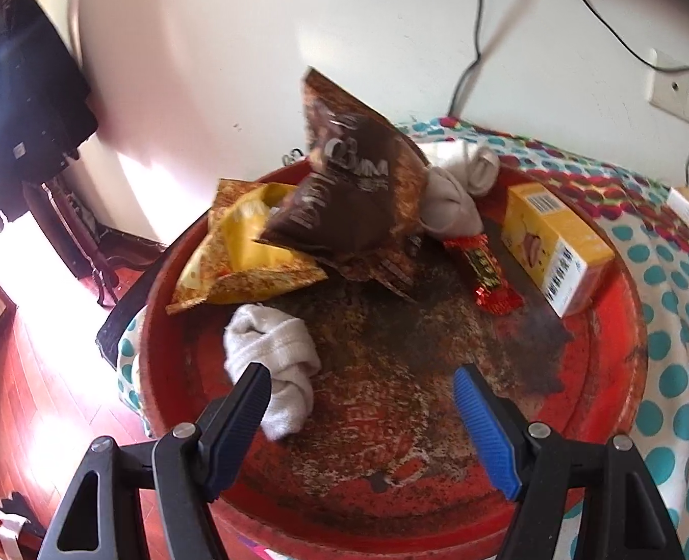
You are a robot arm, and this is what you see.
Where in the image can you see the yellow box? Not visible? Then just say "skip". (553, 246)
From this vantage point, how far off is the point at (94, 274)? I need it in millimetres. 1014
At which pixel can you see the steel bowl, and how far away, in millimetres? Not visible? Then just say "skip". skip
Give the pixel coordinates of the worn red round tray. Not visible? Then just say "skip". (617, 363)
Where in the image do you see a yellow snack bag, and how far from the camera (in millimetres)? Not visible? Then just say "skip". (245, 256), 188 millimeters
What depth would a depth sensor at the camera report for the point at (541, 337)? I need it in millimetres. 166
